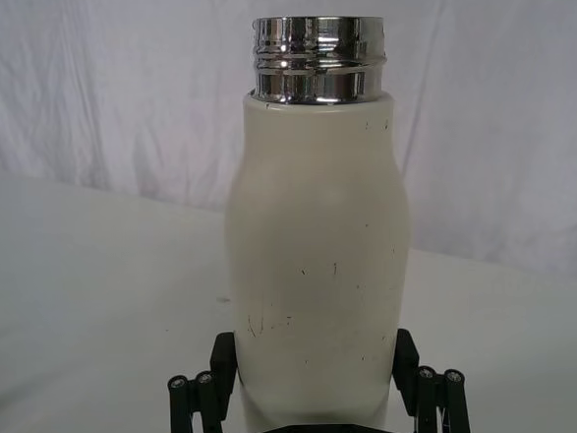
Q: Is the separation between the point at (180, 413) and the camera under 6.3 cm? (yes/no)
A: no
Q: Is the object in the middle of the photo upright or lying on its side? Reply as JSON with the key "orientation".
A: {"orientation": "upright"}
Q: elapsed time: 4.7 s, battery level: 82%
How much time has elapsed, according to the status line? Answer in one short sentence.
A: The elapsed time is 4.7 s.
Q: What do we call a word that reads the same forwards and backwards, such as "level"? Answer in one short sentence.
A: It is called a palindrome.
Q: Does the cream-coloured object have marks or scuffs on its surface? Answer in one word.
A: Yes
Q: How far is the thermos at (319, 260) from me, looking through this camera?
A: 11.6 cm
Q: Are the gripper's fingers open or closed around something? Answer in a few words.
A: Closed around an object
